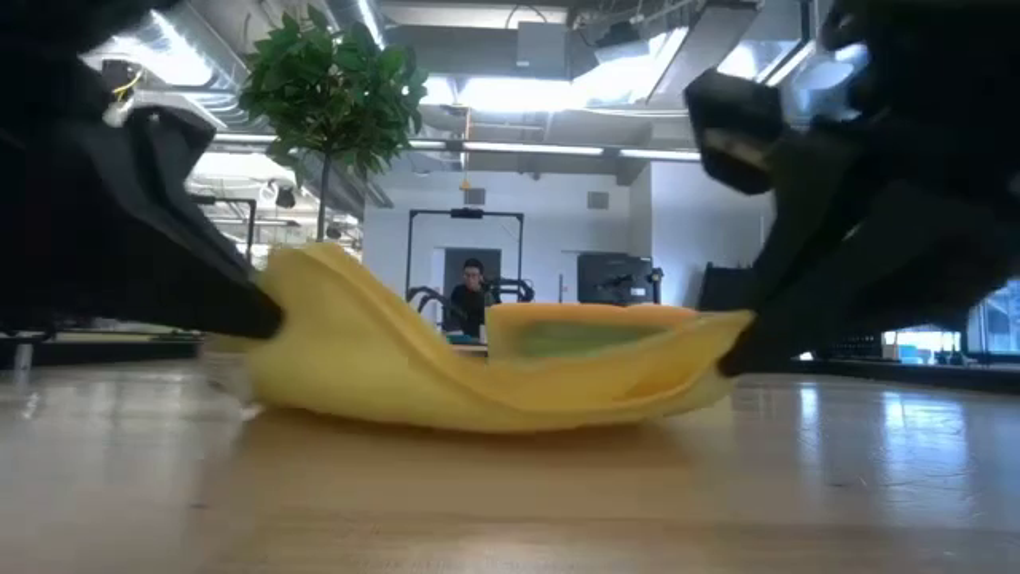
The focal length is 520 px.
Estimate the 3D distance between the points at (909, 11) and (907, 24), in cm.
0.6
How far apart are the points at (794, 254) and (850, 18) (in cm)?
7.1
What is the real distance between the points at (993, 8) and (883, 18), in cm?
3.0
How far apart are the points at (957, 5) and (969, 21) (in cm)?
0.8
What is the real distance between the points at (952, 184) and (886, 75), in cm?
4.0
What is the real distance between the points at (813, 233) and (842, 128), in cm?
3.8
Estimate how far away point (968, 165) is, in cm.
16.4
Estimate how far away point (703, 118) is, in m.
0.235
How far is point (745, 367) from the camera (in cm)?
17.9
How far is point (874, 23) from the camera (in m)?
0.147
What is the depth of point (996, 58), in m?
0.129
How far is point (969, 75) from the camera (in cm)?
14.2
